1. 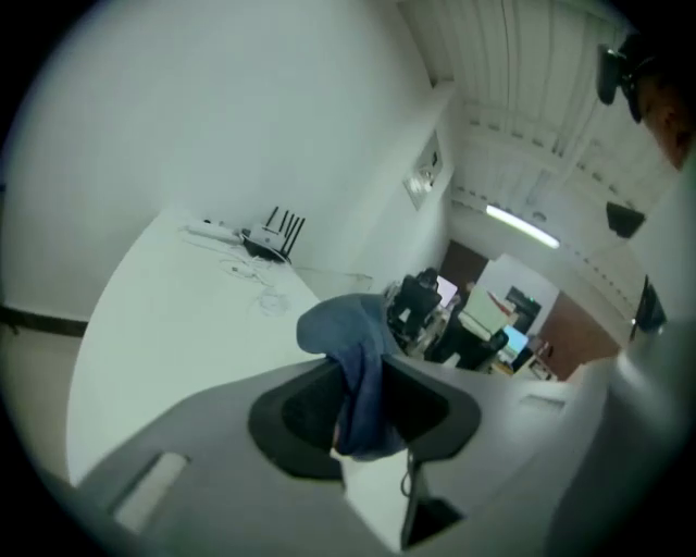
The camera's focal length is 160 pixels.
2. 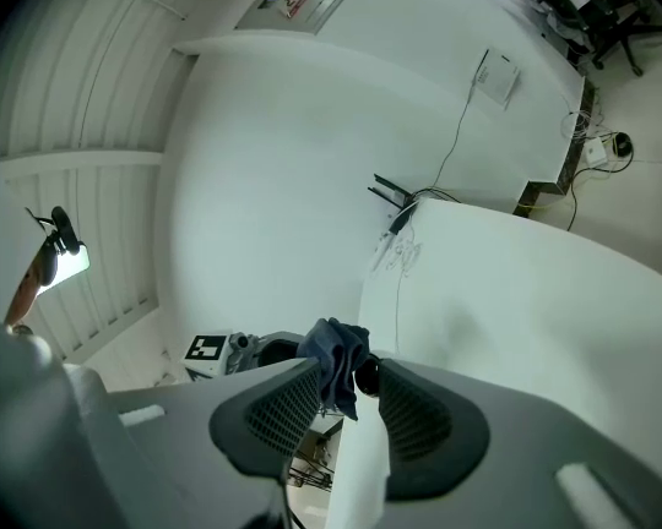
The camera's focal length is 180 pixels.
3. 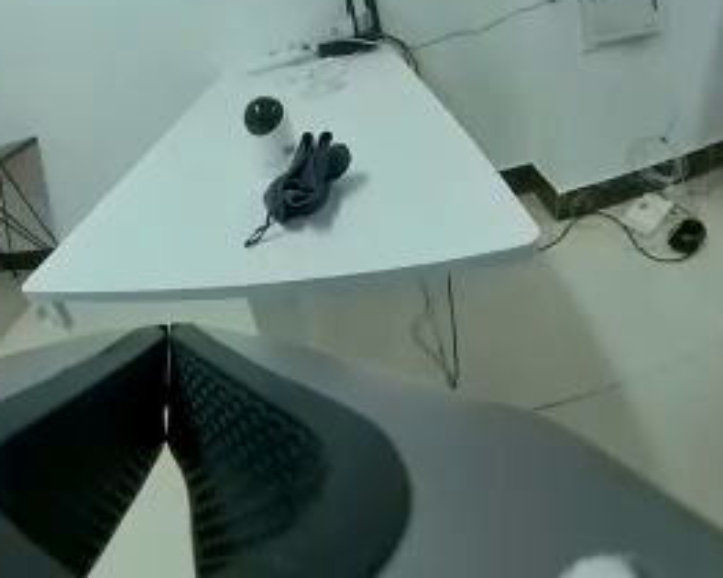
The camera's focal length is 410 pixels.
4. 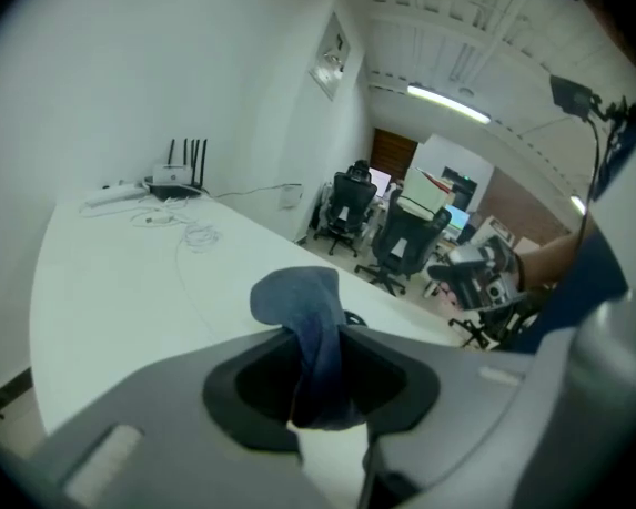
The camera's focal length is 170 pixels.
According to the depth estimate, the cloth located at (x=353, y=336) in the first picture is 11.1 cm from the camera.
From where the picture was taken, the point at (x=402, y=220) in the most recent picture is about 125.3 cm away.
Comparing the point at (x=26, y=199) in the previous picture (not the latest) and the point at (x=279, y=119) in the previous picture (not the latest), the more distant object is the point at (x=26, y=199) in the previous picture (not the latest).
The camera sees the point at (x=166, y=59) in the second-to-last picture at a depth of 119.9 cm.
